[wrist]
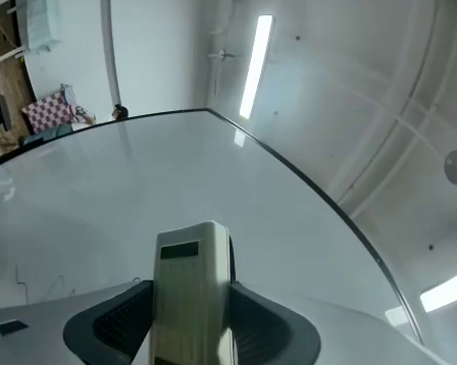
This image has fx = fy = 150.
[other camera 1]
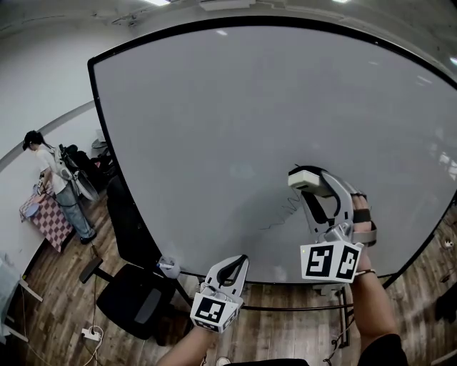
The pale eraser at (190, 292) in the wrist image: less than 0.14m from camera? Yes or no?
Yes
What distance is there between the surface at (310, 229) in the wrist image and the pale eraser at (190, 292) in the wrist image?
Estimated: 0.209m.
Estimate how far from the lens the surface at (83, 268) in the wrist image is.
About 0.102m from the camera.
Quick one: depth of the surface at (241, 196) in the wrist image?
Maybe 0.242m.
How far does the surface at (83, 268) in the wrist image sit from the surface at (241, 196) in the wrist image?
roughly 0.232m
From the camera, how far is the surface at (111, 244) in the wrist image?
About 0.134m.
